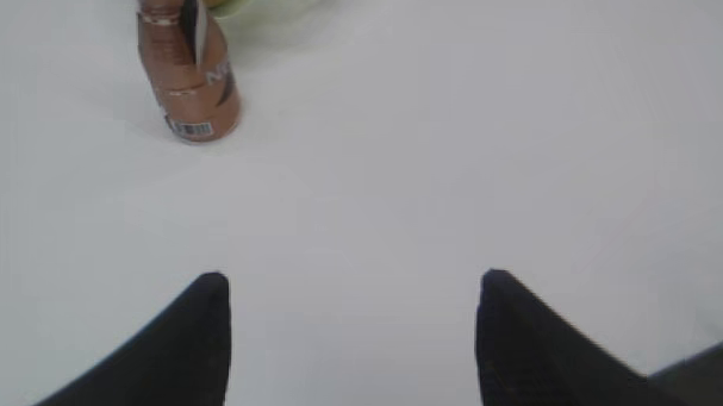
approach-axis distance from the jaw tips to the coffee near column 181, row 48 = 26 cm
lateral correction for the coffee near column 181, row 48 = left
